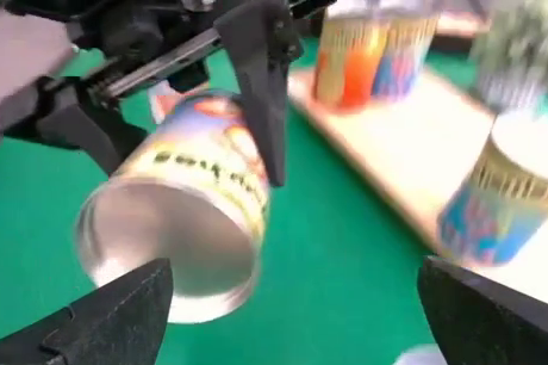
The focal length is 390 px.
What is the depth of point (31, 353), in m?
0.06
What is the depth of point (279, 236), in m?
0.36
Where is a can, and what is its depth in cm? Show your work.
Position in the image: (176, 209)
Opposite edges: (130, 156), (256, 277)
Apparent span = sqrt((256 - 130)^2 + (277 - 156)^2) = 175 px
True span ≈ 6.3 cm
Distance = focal length * true span / apparent span = 390 * 6.3 / 175 = 14.0 cm
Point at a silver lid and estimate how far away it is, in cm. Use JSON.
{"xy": [149, 218], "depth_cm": 13.6}
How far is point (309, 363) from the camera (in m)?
0.29
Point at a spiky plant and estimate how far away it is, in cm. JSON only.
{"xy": [547, 39], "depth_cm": 45.3}
